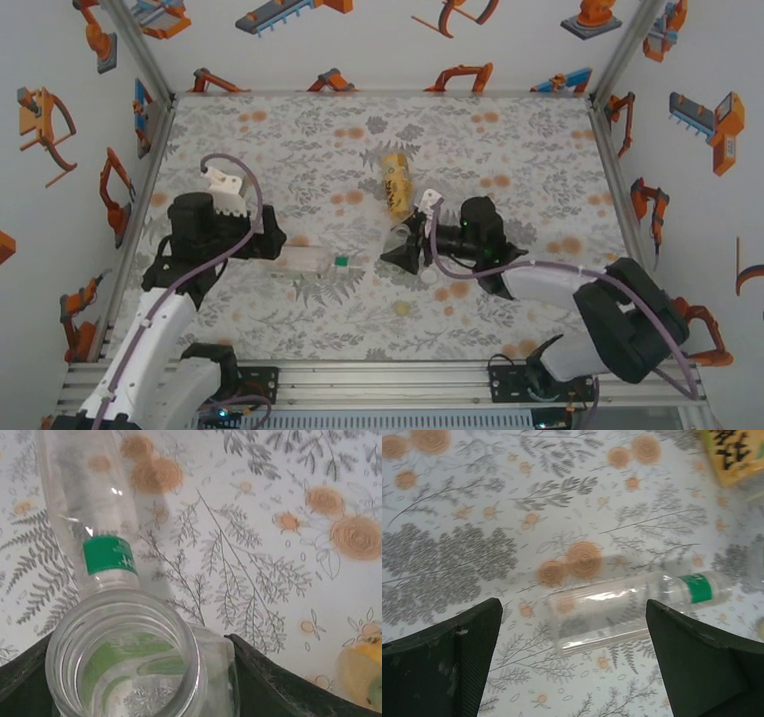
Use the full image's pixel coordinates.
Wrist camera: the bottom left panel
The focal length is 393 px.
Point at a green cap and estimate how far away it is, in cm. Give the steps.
Location: (106, 554)
Edge pixels: (84, 555), (131, 554)
Size in pixels = √((131 − 84)² + (555 − 554)²) = 47 px
Real size ≈ 3.1 cm
Depth = focal length × real size ÷ size in pixels = 393 × 3.1 ÷ 47 = 25.9 cm
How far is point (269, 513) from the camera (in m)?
0.317
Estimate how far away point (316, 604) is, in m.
0.275
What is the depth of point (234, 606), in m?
0.281
